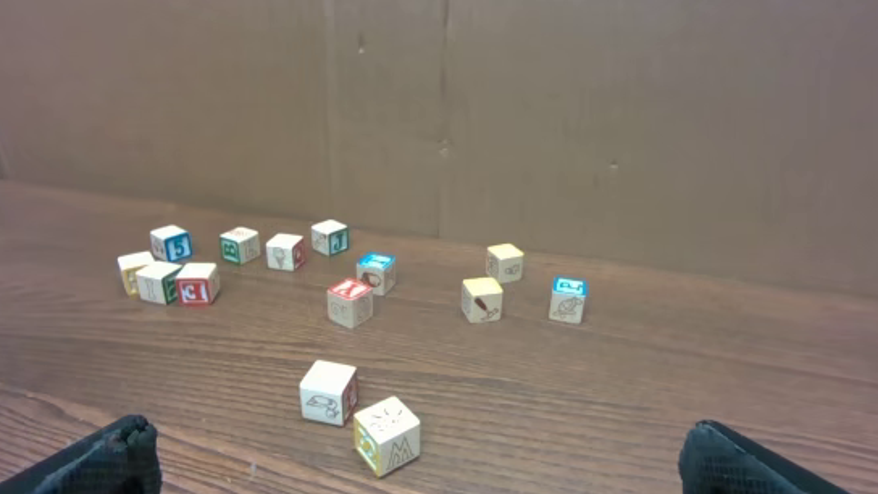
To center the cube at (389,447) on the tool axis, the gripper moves 27 millimetres left and 164 millimetres down.
